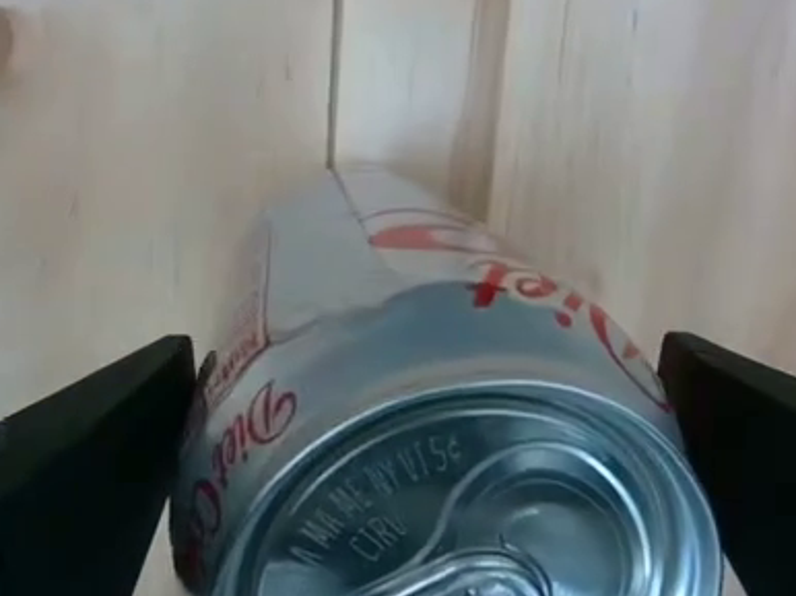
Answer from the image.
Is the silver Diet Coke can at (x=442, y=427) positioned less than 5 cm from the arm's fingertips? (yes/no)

yes

